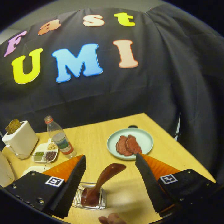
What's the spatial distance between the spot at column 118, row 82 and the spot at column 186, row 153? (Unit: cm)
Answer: 68.4 centimeters
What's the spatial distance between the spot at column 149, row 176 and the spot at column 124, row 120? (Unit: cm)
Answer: 57.0 centimeters
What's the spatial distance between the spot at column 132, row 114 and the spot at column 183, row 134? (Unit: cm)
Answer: 53.0 centimeters
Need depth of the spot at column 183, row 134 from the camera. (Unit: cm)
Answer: 70.7 centimeters
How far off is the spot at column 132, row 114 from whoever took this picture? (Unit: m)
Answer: 0.842 meters
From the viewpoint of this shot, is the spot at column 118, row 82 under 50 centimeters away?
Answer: no
